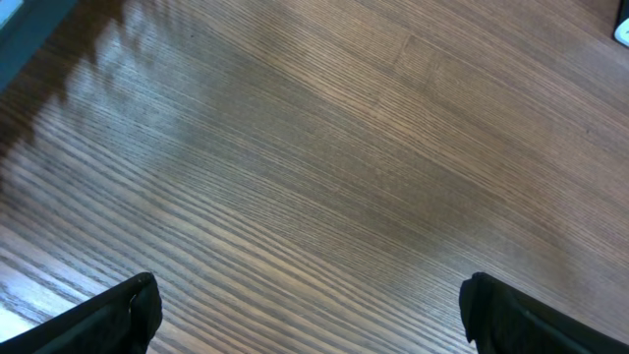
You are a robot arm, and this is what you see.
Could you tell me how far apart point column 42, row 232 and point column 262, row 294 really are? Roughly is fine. about 6 inches
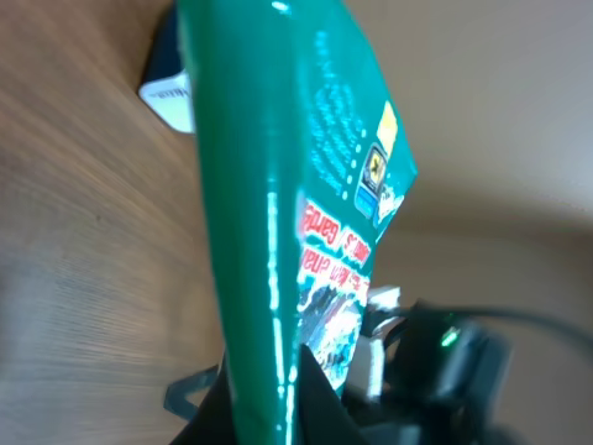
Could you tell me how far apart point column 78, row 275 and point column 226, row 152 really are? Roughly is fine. about 11 inches
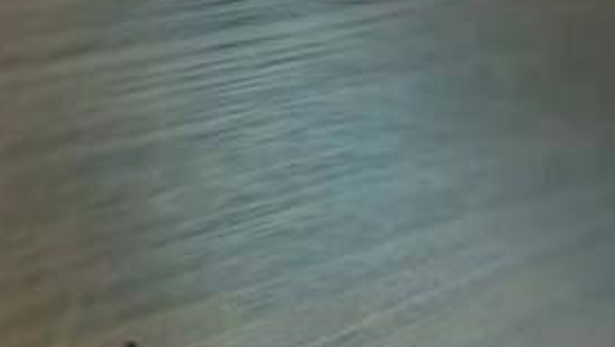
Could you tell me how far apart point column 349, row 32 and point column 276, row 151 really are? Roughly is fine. about 1 inch
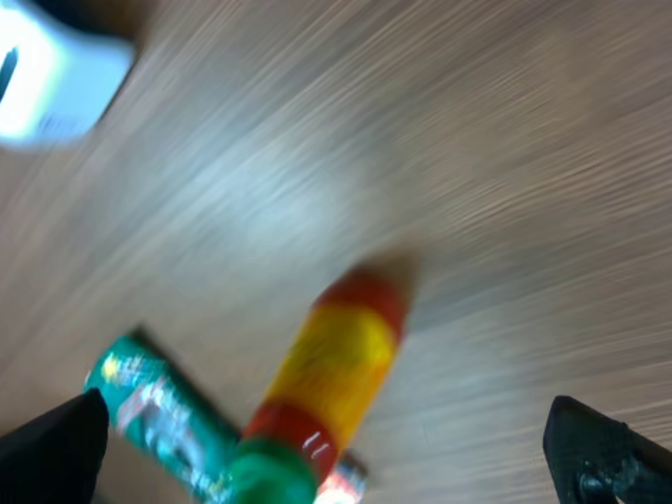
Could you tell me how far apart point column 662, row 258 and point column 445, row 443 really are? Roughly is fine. about 8 inches
